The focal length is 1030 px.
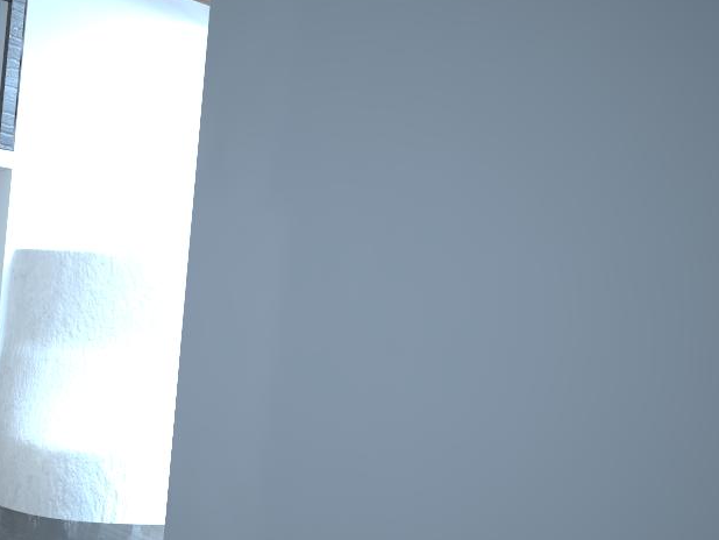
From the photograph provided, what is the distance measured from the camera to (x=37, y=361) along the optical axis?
21.3ft

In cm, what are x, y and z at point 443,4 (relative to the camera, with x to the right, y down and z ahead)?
(5, -16, 64)

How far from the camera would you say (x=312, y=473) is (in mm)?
692

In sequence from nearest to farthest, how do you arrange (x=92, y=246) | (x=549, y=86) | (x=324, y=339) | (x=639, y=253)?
(x=639, y=253) < (x=549, y=86) < (x=324, y=339) < (x=92, y=246)

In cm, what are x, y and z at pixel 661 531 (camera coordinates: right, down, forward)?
(14, 12, 46)

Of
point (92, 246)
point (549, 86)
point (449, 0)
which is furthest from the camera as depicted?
point (92, 246)

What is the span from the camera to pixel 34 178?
274 inches

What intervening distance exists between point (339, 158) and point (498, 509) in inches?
10.9

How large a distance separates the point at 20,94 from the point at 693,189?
6954mm

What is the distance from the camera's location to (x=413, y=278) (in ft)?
2.06

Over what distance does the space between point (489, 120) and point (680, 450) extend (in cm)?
22

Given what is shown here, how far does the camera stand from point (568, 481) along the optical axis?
1.67 feet

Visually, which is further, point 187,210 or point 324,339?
point 187,210

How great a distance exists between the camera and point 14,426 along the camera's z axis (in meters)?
6.24

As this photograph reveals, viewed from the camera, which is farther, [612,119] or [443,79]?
[443,79]

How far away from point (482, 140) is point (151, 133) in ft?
23.3

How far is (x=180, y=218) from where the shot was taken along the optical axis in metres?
7.57

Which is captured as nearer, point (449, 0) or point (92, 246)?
point (449, 0)

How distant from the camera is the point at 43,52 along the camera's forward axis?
7016 millimetres

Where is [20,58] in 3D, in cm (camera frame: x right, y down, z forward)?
(-223, -139, 697)

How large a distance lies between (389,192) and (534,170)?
13 cm

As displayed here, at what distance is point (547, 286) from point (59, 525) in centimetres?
562

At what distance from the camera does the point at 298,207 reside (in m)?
0.75
